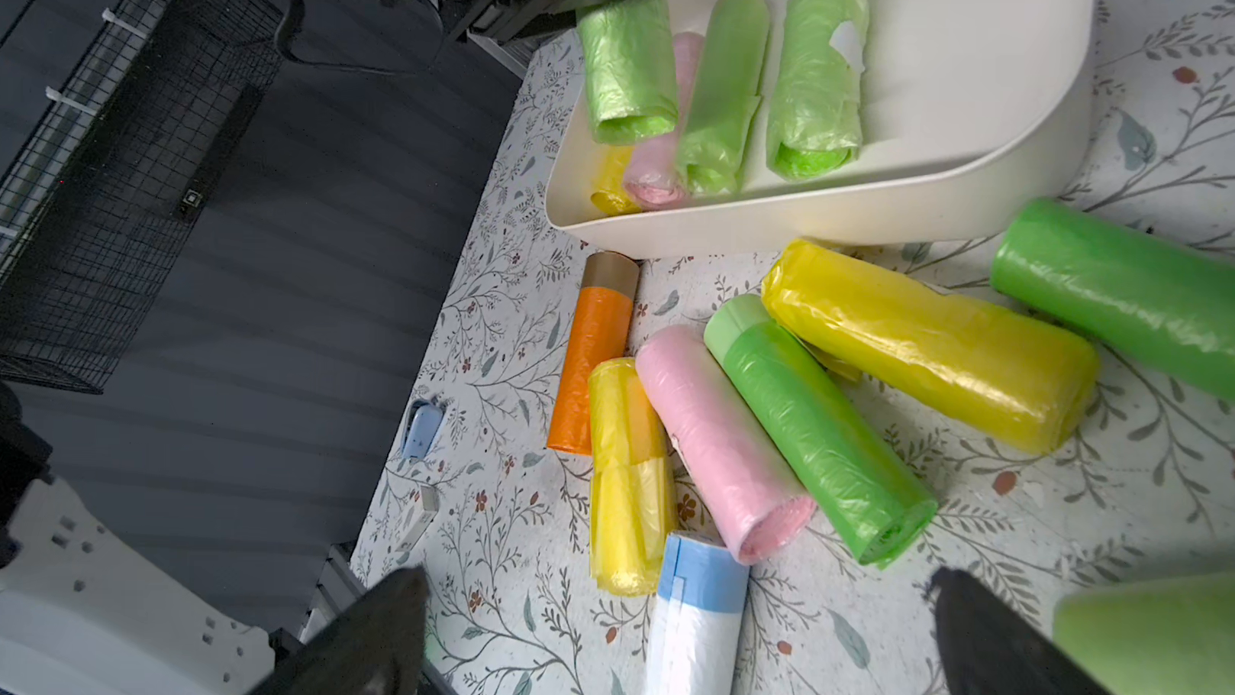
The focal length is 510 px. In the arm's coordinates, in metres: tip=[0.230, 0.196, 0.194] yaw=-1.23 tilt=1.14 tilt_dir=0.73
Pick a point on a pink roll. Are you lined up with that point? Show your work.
Pink roll: pixel (760, 504)
Where the gripper would land if it went straight down: (965, 621)
Error right in the picture ≈ -0.068 m
Error up in the picture ≈ 0.044 m
Picture right, in the arm's axes = (cos(yaw), sin(yaw)) = (cos(-1.23), sin(-1.23)) = (0.334, -0.942)
Picture up, in the arm's axes = (-sin(yaw), cos(yaw)) = (0.942, 0.334)
Move = error right * picture right + error up * picture up = -0.068 * (0.334, -0.942) + 0.044 * (0.942, 0.334) = (0.019, 0.079) m
Target = tip + move = (0.230, 0.196) + (0.019, 0.079) = (0.249, 0.275) m
Length of the move = sqrt(0.019^2 + 0.079^2) = 0.081 m
Lined up (within 0.02 m)? 0.081 >= 0.02, so no
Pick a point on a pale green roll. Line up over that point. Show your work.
Pale green roll: pixel (724, 94)
Where the gripper would land if it went straight down: (965, 621)
Error right in the picture ≈ -0.071 m
Error up in the picture ≈ 0.311 m
Picture right, in the arm's axes = (cos(yaw), sin(yaw)) = (cos(-1.23), sin(-1.23)) = (0.334, -0.942)
Picture up, in the arm's axes = (-sin(yaw), cos(yaw)) = (0.942, 0.334)
Move = error right * picture right + error up * picture up = -0.071 * (0.334, -0.942) + 0.311 * (0.942, 0.334) = (0.269, 0.171) m
Target = tip + move = (0.230, 0.196) + (0.269, 0.171) = (0.499, 0.367) m
Length of the move = sqrt(0.269^2 + 0.171^2) = 0.319 m
Already lined up (within 0.02 m)? 0.319 >= 0.02, so no
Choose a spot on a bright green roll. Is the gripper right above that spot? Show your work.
Bright green roll: pixel (1233, 326)
Where the gripper would land if it went straight down: (965, 621)
Error right in the picture ≈ 0.112 m
Error up in the picture ≈ 0.078 m
Picture right, in the arm's axes = (cos(yaw), sin(yaw)) = (cos(-1.23), sin(-1.23)) = (0.334, -0.942)
Picture up, in the arm's axes = (-sin(yaw), cos(yaw)) = (0.942, 0.334)
Move = error right * picture right + error up * picture up = 0.112 * (0.334, -0.942) + 0.078 * (0.942, 0.334) = (0.111, -0.079) m
Target = tip + move = (0.230, 0.196) + (0.111, -0.079) = (0.341, 0.117) m
Length of the move = sqrt(0.111^2 + (-0.079)^2) = 0.136 m
Lined up (within 0.02 m)? 0.136 >= 0.02, so no
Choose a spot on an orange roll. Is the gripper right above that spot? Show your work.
Orange roll: pixel (607, 288)
Where the gripper would land if it went straight down: (965, 621)
Error right in the picture ≈ -0.198 m
Error up in the picture ≈ 0.211 m
Picture right, in the arm's axes = (cos(yaw), sin(yaw)) = (cos(-1.23), sin(-1.23)) = (0.334, -0.942)
Picture up, in the arm's axes = (-sin(yaw), cos(yaw)) = (0.942, 0.334)
Move = error right * picture right + error up * picture up = -0.198 * (0.334, -0.942) + 0.211 * (0.942, 0.334) = (0.133, 0.257) m
Target = tip + move = (0.230, 0.196) + (0.133, 0.257) = (0.363, 0.453) m
Length of the move = sqrt(0.133^2 + 0.257^2) = 0.289 m
Lined up (within 0.02 m)? 0.289 >= 0.02, so no
